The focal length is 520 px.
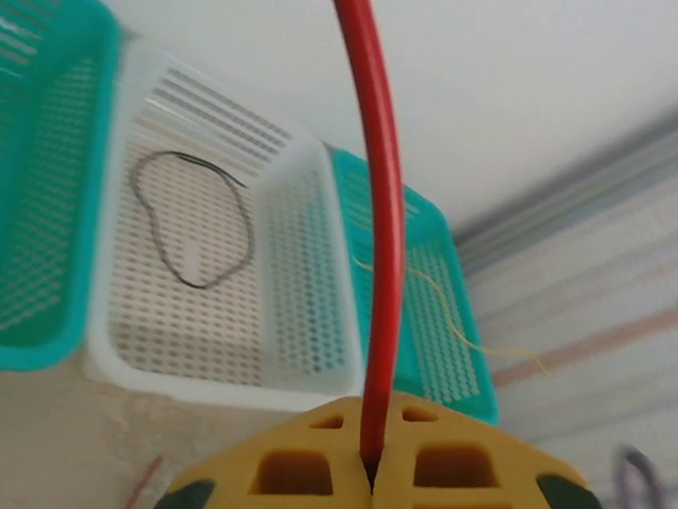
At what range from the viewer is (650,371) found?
77.1 cm

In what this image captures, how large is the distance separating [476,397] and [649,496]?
0.307m

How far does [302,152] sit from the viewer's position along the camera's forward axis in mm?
646

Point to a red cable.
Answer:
(383, 206)

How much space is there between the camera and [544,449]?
0.849 metres

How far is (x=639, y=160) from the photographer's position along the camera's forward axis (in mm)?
857

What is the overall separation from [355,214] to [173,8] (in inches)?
14.35

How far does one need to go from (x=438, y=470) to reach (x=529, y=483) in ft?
0.049

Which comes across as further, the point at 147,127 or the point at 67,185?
the point at 147,127

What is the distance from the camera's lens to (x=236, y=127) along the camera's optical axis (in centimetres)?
60.6

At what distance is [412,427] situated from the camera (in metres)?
0.077

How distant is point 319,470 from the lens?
74mm

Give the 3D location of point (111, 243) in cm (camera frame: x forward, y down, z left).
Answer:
(37.5, -0.8, 16.2)

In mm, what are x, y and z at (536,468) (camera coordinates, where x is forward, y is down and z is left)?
(65, 27, -25)

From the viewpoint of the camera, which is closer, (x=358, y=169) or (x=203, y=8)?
(x=203, y=8)

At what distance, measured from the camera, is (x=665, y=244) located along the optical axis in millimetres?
803

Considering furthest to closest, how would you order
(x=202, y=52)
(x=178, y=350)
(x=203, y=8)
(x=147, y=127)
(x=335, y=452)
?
(x=202, y=52) > (x=203, y=8) > (x=147, y=127) > (x=178, y=350) > (x=335, y=452)
